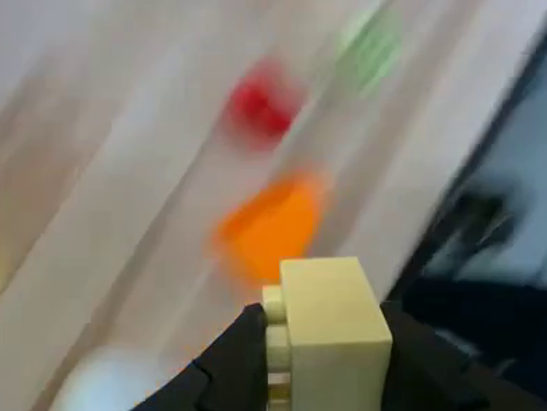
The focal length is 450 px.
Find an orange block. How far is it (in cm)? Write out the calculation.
Position in the image: (265, 232)
Edge pixels: (229, 266), (323, 196)
Apparent size = √((323 - 229)² + (266 - 196)²) = 117 px
Actual size ≈ 6.7 cm
Distance from the camera = focal length × actual size / apparent size = 450 × 6.7 / 117 = 25.8 cm
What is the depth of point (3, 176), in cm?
20.8
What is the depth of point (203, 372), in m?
0.071
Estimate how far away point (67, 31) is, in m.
0.207
